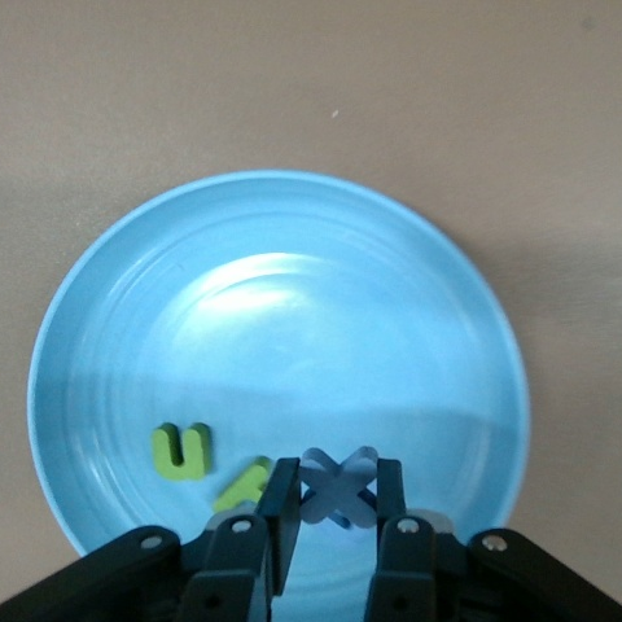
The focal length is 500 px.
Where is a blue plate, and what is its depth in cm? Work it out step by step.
Pixel: (284, 310)
Edges: (32, 367), (516, 347)
Size in the image = sqrt((516 - 32)**2 + (367 - 347)**2) = 484 px
Actual size ~ 18.9 cm
Depth = focal length * actual size / size in the image = 500 * 18.9 / 484 = 19.5 cm
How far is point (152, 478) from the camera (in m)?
0.220
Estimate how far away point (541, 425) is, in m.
0.226
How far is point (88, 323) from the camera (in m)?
0.202
